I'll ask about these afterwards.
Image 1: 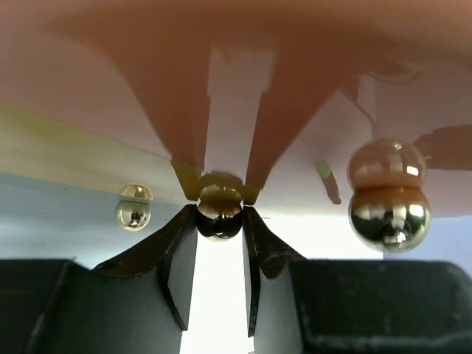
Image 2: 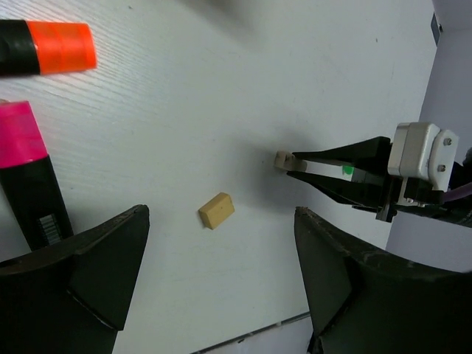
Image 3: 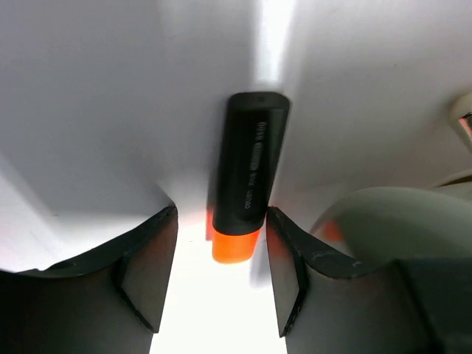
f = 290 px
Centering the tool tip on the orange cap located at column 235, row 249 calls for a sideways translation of 8 mm to the right.
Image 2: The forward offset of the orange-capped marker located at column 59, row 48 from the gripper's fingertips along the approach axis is 78 mm.
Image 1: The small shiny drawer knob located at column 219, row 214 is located 21 mm from the end effector's fingertips.
